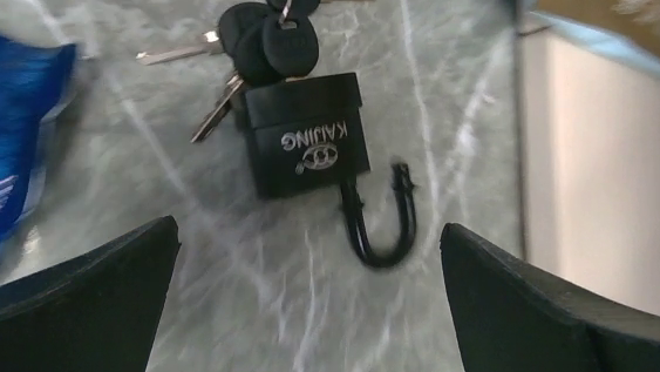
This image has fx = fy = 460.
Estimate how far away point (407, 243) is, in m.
0.243
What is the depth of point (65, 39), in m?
0.183
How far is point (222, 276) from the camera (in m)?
0.206
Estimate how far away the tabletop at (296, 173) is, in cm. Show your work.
Actual size ≈ 24.6 cm
Edges: (48, 173), (516, 173)
Size in pixels = 516 - 48 = 468 px
Depth = focal length · actual size / size in pixels = 460 · 24.6 / 468 = 24.2 cm
